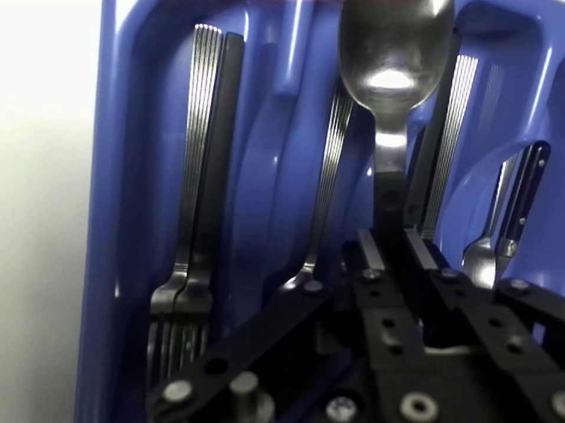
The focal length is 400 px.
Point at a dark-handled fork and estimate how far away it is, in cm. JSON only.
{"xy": [505, 244], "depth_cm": 27.4}
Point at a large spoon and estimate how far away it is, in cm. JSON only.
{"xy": [395, 31], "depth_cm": 15.1}
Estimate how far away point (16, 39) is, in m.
0.175
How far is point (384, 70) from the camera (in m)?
0.156
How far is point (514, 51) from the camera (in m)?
0.216
